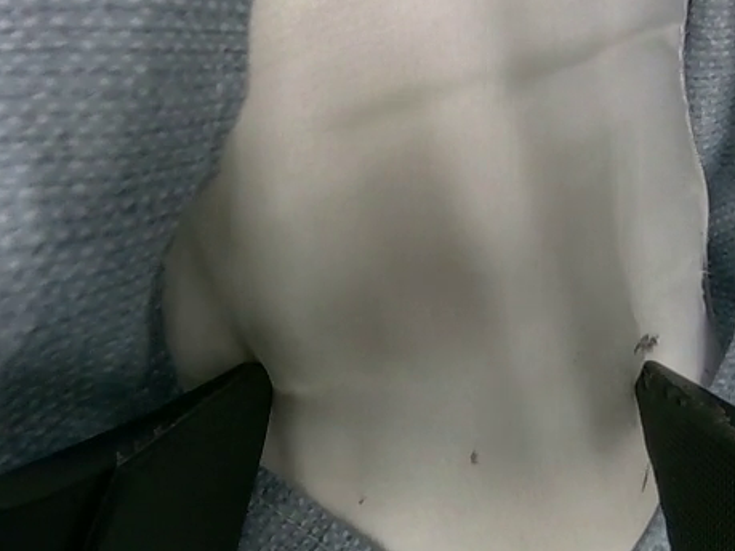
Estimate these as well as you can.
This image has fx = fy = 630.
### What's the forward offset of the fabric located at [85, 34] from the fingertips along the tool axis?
0.5 inches

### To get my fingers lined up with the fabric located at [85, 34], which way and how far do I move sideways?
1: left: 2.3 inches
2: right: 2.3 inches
1: left: 2.3 inches

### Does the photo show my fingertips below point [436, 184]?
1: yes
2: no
1: yes

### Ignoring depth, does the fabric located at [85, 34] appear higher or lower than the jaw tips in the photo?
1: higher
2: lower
1: higher

